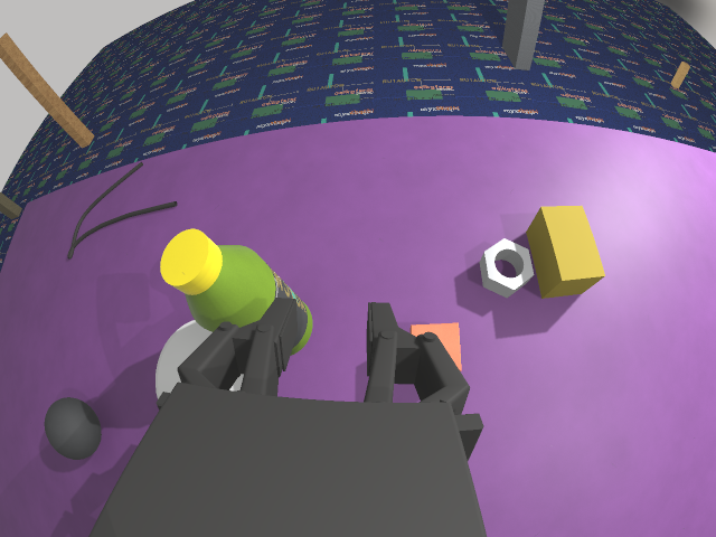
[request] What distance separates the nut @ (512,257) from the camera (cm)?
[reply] 24.6 cm
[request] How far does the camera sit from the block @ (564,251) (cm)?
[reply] 20.9 cm
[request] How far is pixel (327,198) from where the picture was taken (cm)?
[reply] 30.7 cm
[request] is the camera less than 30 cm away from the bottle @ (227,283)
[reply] yes
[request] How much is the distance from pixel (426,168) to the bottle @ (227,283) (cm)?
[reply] 22.9 cm
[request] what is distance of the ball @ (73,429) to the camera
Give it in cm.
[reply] 19.4 cm
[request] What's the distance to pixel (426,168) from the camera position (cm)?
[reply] 30.6 cm
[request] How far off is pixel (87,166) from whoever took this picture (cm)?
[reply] 164.9 cm
